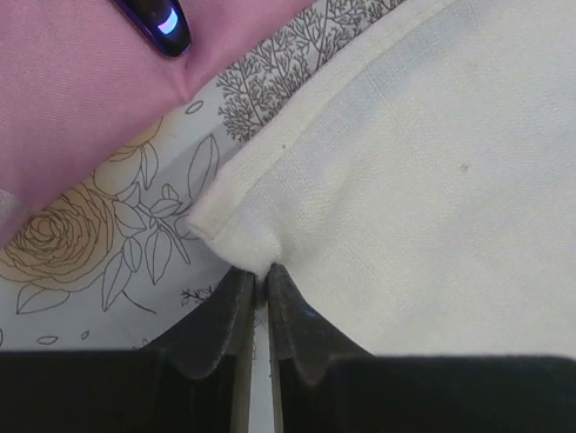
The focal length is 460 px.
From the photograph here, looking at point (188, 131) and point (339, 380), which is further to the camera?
point (188, 131)

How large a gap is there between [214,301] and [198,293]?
0.150 feet

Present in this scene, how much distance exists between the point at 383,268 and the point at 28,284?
0.114 metres

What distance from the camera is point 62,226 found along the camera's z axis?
132 millimetres

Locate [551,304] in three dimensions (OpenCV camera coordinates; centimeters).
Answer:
(10.6, 3.5, 18.9)

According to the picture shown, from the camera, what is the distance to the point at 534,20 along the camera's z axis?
155 millimetres

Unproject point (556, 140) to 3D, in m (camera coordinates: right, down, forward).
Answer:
(0.096, -0.027, 0.169)

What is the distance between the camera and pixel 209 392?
0.060 meters

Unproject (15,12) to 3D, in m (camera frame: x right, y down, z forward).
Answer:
(-0.068, -0.051, 0.111)

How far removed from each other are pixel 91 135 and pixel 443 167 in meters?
0.112

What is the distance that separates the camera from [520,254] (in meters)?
0.178

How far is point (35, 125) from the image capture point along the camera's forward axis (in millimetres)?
114

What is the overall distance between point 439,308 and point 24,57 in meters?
0.157

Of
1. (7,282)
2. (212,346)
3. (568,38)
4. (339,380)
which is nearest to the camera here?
(339,380)

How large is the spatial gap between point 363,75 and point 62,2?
3.45 inches

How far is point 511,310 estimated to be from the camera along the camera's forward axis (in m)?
0.185

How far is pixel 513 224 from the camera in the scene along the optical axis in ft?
0.570

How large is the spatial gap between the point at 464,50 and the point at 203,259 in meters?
0.108

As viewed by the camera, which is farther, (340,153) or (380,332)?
(380,332)

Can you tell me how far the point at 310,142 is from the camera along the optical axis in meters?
0.144

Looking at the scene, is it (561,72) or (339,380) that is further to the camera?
(561,72)

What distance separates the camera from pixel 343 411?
4.0cm

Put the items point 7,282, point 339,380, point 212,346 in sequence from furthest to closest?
1. point 7,282
2. point 212,346
3. point 339,380
